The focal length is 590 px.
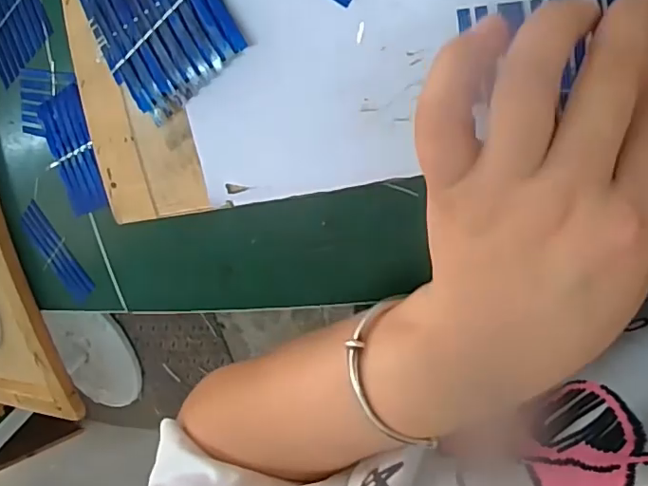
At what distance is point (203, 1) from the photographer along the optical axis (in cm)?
22.4

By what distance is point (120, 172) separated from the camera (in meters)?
0.283

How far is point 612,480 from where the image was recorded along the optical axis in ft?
0.680

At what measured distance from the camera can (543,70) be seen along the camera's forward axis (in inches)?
5.61

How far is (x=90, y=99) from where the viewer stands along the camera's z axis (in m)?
0.275

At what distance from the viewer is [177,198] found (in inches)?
10.75

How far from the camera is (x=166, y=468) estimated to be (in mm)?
286

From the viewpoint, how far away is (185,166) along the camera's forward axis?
0.264 meters
